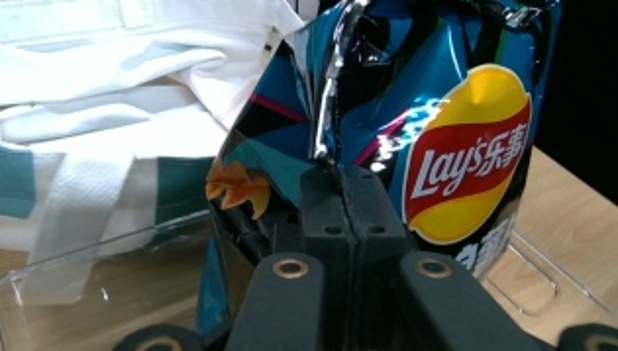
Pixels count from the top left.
distance camera to the spot at (116, 148): 32cm.
sensor-to-crinkled chip bag seen at (452, 128) distance: 13cm.
the spot at (171, 32) camera distance: 35cm.
